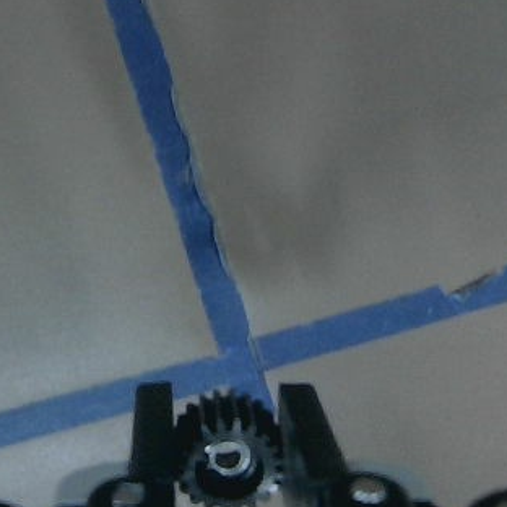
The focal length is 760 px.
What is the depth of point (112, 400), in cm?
20.2
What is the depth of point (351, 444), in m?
0.204
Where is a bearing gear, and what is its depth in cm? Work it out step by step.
Pixel: (228, 436)
Opposite edges: (181, 451), (280, 451)
Span in the image = 280 − 181 = 99 px
Physical span ≈ 1.8 cm
Depth = focal length × physical span ÷ span in the image = 760 × 1.8 ÷ 99 = 13.8 cm
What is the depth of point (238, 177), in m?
0.189
